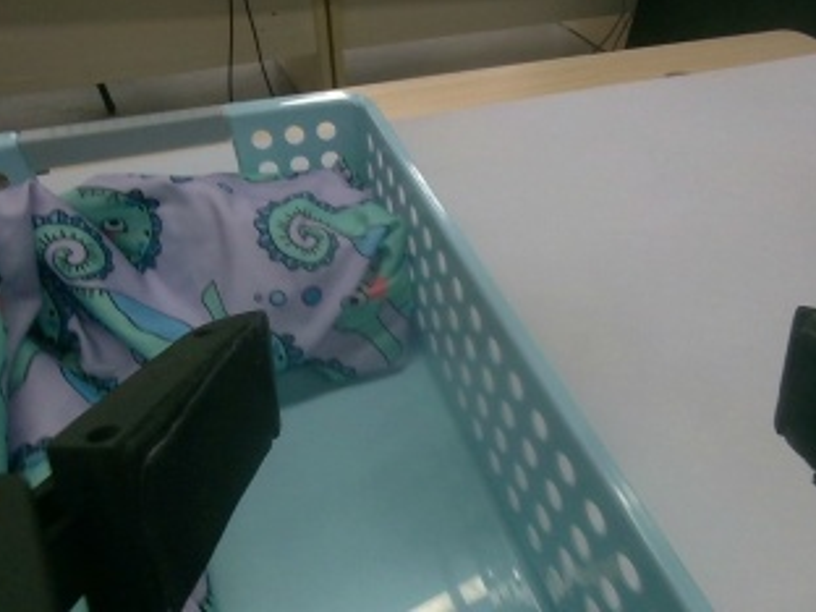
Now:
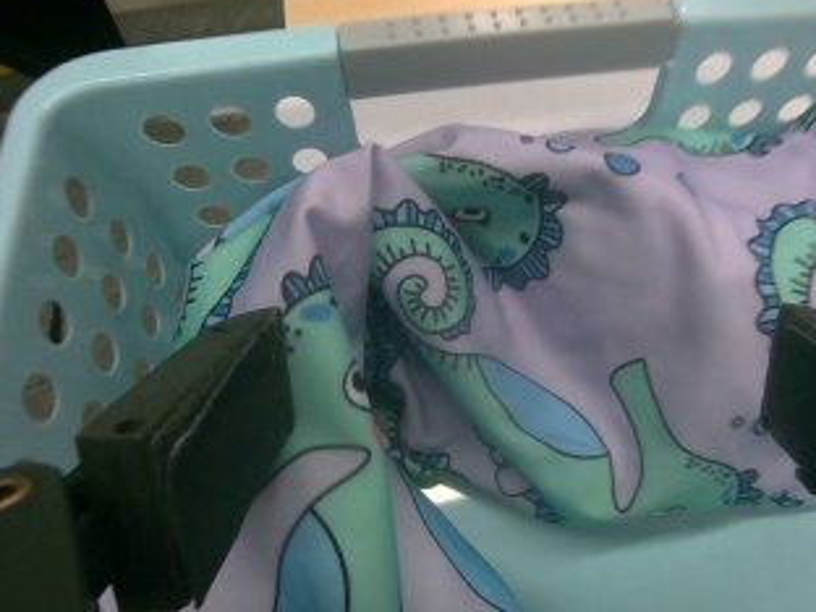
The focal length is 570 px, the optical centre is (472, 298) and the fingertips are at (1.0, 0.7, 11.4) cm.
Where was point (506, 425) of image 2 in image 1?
[128, 326]
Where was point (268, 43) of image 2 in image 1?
out of view
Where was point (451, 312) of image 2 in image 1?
[88, 267]
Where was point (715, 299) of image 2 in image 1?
[232, 235]
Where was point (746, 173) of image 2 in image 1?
[280, 187]
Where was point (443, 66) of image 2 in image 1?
[89, 149]
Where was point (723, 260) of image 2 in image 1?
[236, 216]
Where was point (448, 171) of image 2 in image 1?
[85, 194]
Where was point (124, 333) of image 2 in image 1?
out of view
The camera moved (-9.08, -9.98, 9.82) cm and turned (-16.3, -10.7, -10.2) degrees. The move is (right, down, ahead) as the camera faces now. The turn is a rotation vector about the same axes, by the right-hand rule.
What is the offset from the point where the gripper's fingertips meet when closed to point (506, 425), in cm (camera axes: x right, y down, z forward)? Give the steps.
In image 1: (128, 326)
Lens distortion: small
Without the rotation = (128, 326) rotated by (16.3, 10.7, 10.2) degrees = (264, 116)
Parallax in y = 116 - 425 = -309 px
Pixels from centre = 116 - 298 = -182 px
Depth = (focal length · move down - pixels from centre · move ahead) / parallax = (570 · (-9.98) - (-182) · 9.82) / (-309) = (-5688.6 - (-1787.24)) / (-309) = -3901.36 / (-309) = 12.6 cm
Right of the camera = (x - centre x) · depth / focal length = (506 - 472) · 12.6 / 570 = 0.8 cm
Down from the camera = (y - centre y) · depth / focal length = (425 - 298) · 12.6 / 570 = 2.8 cm
Offset = (right, down, depth) - fingertips = (0.8, 2.8, 12.6) - (1.0, 0.7, 11.4) = (-0.2, 2.1, 1.2) cm
Between the fingers? no
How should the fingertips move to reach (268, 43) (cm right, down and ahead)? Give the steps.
In image 1: out of view, so can't triangulate
Depth by eye ≈ 12.5 cm
Right of the camera = (x - centre x) · depth / focal length = (268 - 472) · 12.5 / 570 = -4.5 cm
Down from the camera = (y - centre y) · depth / focal length = (43 - 298) · 12.5 / 570 = -5.6 cm
Offset = (right, down, depth) - fingertips = (-4.5, -5.6, 12.5) - (1.0, 0.7, 11.4) = (-5.5, -6.3, 1.1) cm
Between the fingers? no
